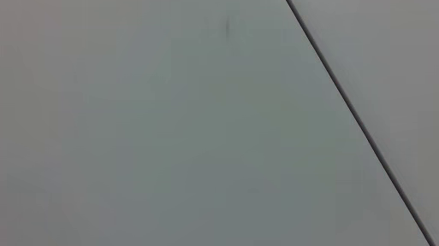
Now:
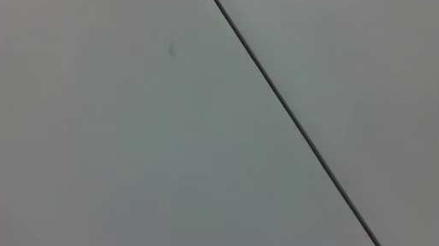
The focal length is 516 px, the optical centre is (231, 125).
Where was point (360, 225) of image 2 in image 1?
[415, 223]
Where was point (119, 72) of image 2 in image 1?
[174, 49]
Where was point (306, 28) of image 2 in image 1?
[371, 15]
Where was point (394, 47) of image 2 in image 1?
out of view
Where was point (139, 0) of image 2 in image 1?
out of view
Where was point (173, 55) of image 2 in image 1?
[229, 35]
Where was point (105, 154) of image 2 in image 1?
[155, 130]
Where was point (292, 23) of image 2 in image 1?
[355, 8]
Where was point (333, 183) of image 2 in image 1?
[388, 177]
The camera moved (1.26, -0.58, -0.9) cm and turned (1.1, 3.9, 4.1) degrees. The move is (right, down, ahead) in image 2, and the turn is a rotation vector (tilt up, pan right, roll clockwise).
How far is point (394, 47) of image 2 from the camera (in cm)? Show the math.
In image 1: out of view, so can't triangulate
Depth: about 39.5 cm
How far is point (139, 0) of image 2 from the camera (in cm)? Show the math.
In image 1: out of view, so can't triangulate
Depth: about 43.6 cm
